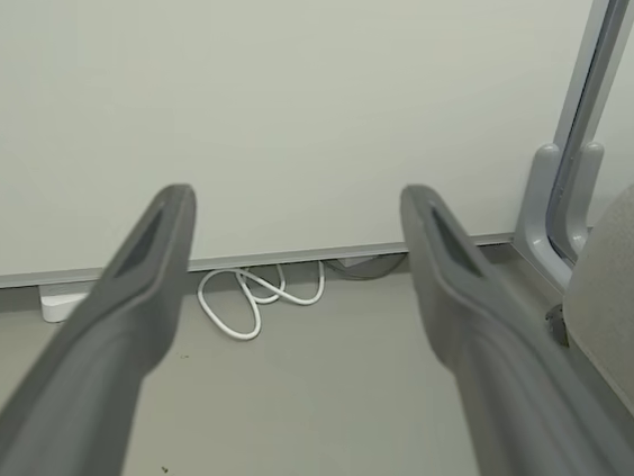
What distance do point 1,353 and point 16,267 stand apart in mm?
114

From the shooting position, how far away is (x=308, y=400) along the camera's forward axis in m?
0.722

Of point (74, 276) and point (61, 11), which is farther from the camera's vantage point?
point (74, 276)

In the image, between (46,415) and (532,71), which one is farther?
(532,71)

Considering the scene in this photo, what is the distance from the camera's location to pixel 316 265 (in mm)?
942

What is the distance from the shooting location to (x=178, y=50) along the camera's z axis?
0.630 metres

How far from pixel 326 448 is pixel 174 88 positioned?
0.463 m

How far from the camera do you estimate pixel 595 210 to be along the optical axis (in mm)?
930

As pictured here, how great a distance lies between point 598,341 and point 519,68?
37.0 centimetres

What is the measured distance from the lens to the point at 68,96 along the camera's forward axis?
635 mm

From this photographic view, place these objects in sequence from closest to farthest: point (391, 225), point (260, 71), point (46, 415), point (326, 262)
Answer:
point (46, 415), point (260, 71), point (391, 225), point (326, 262)

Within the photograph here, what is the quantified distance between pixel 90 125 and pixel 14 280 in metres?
0.265

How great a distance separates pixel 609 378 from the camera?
0.609m

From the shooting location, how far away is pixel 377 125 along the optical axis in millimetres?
744

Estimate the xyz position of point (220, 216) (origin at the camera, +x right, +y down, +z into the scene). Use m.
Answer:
(-0.135, -0.031, 0.777)

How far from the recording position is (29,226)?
2.379ft

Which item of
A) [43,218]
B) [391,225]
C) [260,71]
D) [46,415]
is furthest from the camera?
[391,225]

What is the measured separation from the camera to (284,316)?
2.756 feet

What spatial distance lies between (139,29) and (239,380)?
1.494 ft

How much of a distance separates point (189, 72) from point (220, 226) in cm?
23.2

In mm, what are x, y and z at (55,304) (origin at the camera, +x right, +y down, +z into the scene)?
(-370, 93, 793)

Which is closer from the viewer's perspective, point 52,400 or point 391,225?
point 52,400

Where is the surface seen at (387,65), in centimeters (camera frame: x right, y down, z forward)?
(9.3, -22.5, 69.6)
